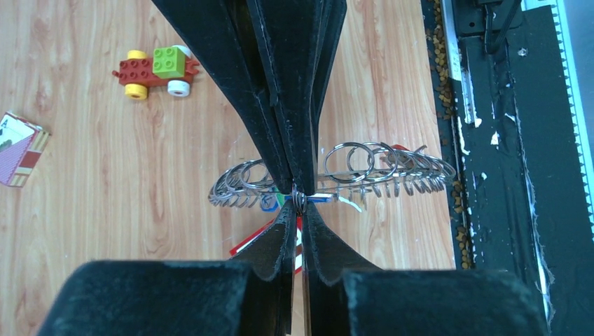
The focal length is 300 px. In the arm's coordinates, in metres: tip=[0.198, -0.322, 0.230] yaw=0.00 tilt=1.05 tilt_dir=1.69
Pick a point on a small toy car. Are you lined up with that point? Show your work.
Small toy car: at (167, 69)
Spot straight below the gripper: (337, 213)
Offset right in the image: about -0.202 m
Offset up in the image: about 0.172 m
Image right, in the arm's axes = (cos(yaw), sin(yaw)) = (cos(0.00), sin(0.00)) = (1.000, 0.000)
Image up, in the arm's axes = (-sin(yaw), cos(yaw)) = (0.000, 1.000)
Move = offset right * image right + offset up * image up = -0.202 * (1.000, 0.000) + 0.172 * (0.000, 1.000) = (-0.202, 0.172) m
Goal = tip + move = (0.198, -0.322) + (-0.202, 0.172) = (-0.004, -0.150) m
Length of the move = sqrt((-0.202)^2 + 0.172^2) = 0.265 m
Lined up (within 0.02 m)? 0.265 >= 0.02, so no
